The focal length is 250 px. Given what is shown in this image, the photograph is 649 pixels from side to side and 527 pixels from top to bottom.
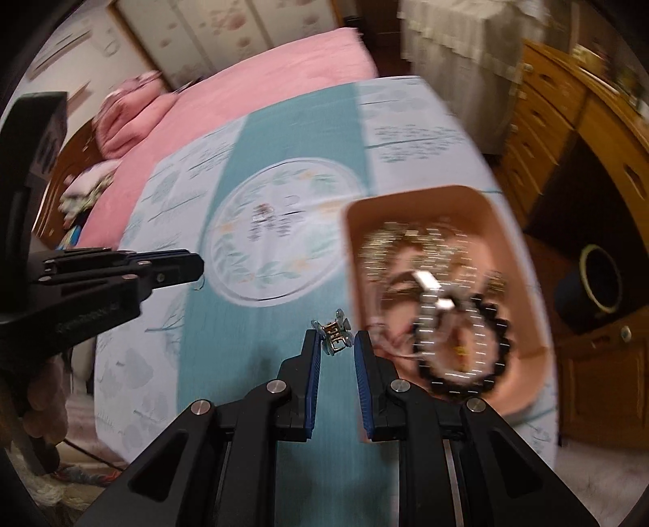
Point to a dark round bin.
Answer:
(596, 280)

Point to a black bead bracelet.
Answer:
(492, 381)

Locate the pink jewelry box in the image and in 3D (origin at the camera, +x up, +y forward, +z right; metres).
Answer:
(405, 203), at (0.065, 0.202, 0.061)

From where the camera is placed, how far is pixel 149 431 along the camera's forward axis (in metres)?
0.210

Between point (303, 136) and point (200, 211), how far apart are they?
0.634ft

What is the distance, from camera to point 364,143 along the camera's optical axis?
11.58 inches

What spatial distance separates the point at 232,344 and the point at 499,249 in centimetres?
26.1

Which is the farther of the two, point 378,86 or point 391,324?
point 378,86

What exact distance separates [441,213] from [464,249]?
39 mm

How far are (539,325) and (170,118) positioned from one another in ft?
6.295

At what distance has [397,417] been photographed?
0.229 ft

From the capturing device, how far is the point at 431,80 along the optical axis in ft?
3.491

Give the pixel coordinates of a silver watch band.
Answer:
(429, 284)

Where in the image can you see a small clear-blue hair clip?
(333, 333)

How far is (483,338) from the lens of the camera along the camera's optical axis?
17.2 cm

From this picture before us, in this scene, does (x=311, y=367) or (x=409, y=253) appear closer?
(x=311, y=367)

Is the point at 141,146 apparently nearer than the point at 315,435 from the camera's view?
No

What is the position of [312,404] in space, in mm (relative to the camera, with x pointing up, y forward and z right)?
(-43, 77, -8)

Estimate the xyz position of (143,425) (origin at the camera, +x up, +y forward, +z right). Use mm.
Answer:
(-195, 215, -255)

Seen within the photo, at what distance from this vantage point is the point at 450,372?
0.493ft

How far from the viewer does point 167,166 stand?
45.4 cm

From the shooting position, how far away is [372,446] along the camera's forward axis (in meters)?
0.164
